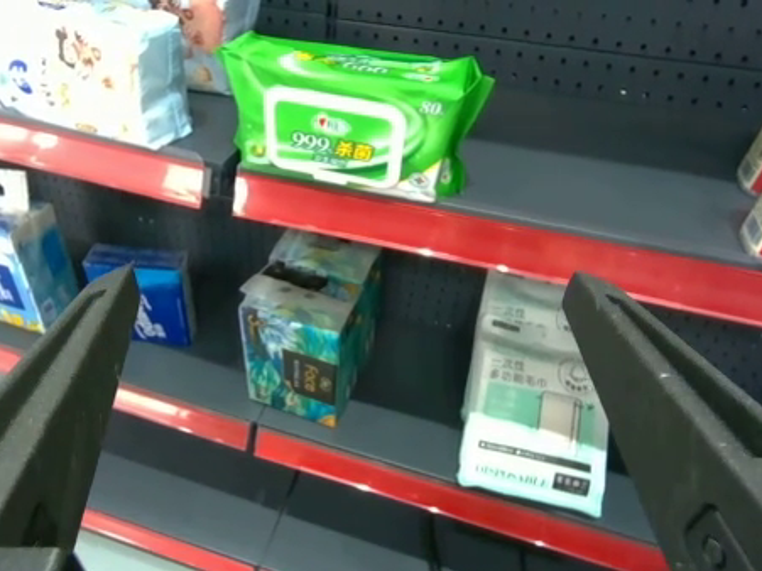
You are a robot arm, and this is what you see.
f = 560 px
Give the true size of the green wipes pack along its longest axis. (in centimetres) Reply in plain English.
Answer:
Around 18.8 cm, longest side.
Say which is nearer to the lens: the teal box or the green wipes pack. Reply in plain English.
Answer:
The green wipes pack, it seems.
Confirm or deny: the green wipes pack is wider than 20 cm.
Answer:
no
